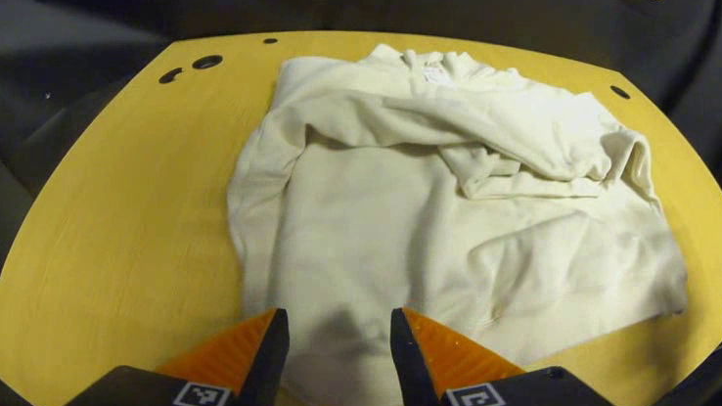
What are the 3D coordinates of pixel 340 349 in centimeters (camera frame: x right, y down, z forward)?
(-1.1, 10.3, 17.4)

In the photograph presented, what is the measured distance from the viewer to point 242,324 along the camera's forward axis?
12.4cm

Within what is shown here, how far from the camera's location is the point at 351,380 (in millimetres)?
162

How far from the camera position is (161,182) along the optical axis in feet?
0.89

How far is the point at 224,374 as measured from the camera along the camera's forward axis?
0.08 meters

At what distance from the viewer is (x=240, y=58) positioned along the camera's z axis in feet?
1.47

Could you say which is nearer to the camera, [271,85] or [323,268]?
[323,268]

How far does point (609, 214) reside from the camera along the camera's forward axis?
0.810ft

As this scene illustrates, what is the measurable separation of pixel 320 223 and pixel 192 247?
0.363 ft

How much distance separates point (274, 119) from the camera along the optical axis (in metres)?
0.26

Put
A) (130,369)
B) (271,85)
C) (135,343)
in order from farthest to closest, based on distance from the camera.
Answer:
1. (271,85)
2. (135,343)
3. (130,369)

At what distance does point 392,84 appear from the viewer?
349mm

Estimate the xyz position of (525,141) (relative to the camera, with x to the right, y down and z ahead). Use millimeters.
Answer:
(179, -71, 298)

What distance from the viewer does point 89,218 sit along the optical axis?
234 millimetres

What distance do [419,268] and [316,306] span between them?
75mm

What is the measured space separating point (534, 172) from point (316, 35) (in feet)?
1.56

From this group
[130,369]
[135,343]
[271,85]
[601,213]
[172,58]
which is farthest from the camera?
[172,58]

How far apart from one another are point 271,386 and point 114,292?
0.657 ft

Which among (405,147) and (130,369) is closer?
(130,369)

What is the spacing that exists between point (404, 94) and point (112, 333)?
40.6 centimetres

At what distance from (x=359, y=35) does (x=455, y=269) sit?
0.52 meters

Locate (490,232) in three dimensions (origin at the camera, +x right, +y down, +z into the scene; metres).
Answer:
(0.104, 0.028, 0.235)
